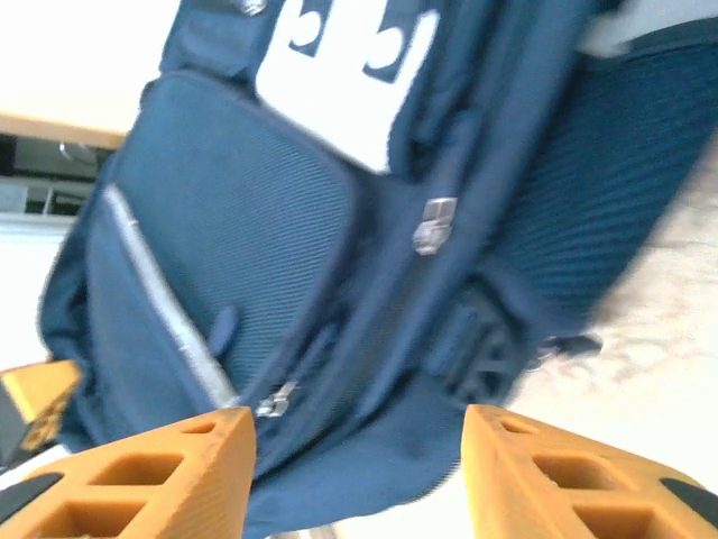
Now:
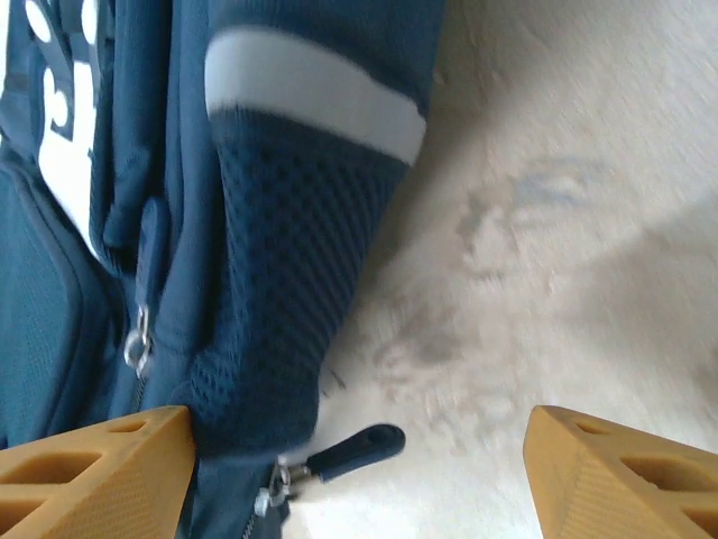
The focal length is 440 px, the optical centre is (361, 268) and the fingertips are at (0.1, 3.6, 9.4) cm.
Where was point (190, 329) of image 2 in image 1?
[494, 217]
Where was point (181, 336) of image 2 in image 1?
[484, 222]
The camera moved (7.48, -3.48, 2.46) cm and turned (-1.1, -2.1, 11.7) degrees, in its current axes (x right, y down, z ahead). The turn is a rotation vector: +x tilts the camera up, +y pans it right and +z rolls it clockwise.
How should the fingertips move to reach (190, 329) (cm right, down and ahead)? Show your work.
Match in image 1: (494, 217)
Lens distortion: small
Without the rotation = (494, 217) rotated by (1.1, 2.1, -11.7) degrees = (498, 180)
Shift in x = 498 − 190 = 308 px
Pixels from centre = 498 − 361 = 137 px
Depth = (focal length × move right − pixels from centre × move ahead) ÷ shift = (440 × 7.48 − 137 × 2.46) ÷ 308 = (3291.2 − 337.02) ÷ 308 = 2954.18 ÷ 308 = 9.6 cm
Right of the camera = (x − centre x) × depth ÷ focal length = (190 − 361) × 9.6 ÷ 440 = -3.7 cm
Down from the camera = (y − centre y) × depth ÷ focal length = (329 − 268) × 9.6 ÷ 440 = 1.3 cm
Offset = (right, down, depth) − fingertips = (-3.7, 1.3, 9.6) − (0.1, 3.6, 9.4) = (-3.8, -2.3, 0.2) cm
If I closed now, would that point be between the fingertips? no
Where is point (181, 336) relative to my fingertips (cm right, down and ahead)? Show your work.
Match in image 1: (484, 222)
Lens distortion: small
Without the rotation = (484, 222) rotated by (1.1, 2.1, -11.7) degrees = (489, 187)
Shift in x = 489 − 181 = 308 px
Pixels from centre = 489 − 361 = 128 px
Depth = (focal length × move right − pixels from centre × move ahead) ÷ shift = (440 × 7.48 − 128 × 2.46) ÷ 308 = (3291.2 − 314.88) ÷ 308 = 2976.32 ÷ 308 = 9.7 cm
Right of the camera = (x − centre x) × depth ÷ focal length = (181 − 361) × 9.7 ÷ 440 = -4.0 cm
Down from the camera = (y − centre y) × depth ÷ focal length = (336 − 268) × 9.7 ÷ 440 = 1.5 cm
Offset = (right, down, depth) − fingertips = (-4.0, 1.5, 9.7) − (0.1, 3.6, 9.4) = (-4.1, -2.1, 0.3) cm
If I closed now, would that point be between the fingertips? maybe
